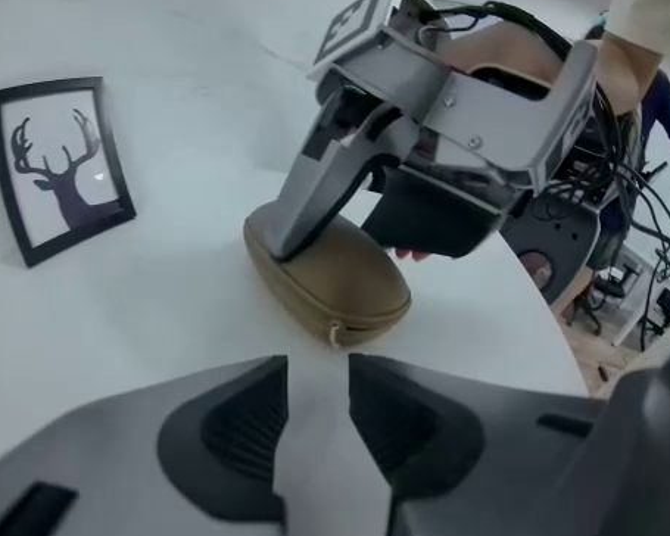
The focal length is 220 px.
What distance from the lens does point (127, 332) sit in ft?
0.379

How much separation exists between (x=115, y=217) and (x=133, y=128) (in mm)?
149

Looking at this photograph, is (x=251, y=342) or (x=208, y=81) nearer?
(x=251, y=342)

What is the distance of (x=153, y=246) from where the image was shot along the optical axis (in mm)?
195

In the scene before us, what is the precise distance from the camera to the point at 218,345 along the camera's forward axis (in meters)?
0.131

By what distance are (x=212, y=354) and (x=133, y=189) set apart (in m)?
0.322

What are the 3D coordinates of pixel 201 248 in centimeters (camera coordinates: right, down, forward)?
(-14.4, -2.0, 21.3)

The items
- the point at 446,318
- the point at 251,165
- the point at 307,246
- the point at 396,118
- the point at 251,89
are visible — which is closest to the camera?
the point at 396,118

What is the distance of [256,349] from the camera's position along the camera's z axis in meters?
0.136

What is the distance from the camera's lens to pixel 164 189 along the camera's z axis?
12.13 inches

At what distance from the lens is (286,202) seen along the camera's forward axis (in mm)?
124

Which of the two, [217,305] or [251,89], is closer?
[217,305]

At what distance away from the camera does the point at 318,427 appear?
0.343 ft

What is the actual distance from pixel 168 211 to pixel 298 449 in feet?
1.066

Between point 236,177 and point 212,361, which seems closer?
point 212,361

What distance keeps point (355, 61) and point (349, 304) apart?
0.134m

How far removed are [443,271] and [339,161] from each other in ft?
0.664

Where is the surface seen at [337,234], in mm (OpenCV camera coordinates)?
(2, -22, 143)

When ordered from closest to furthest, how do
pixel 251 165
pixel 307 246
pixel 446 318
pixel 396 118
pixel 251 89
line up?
pixel 396 118
pixel 307 246
pixel 446 318
pixel 251 89
pixel 251 165

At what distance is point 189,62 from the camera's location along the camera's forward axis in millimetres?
243

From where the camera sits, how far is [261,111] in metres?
0.468

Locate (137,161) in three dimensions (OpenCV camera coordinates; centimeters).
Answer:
(-30.6, -16.4, 24.6)

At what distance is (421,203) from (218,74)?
0.471 m
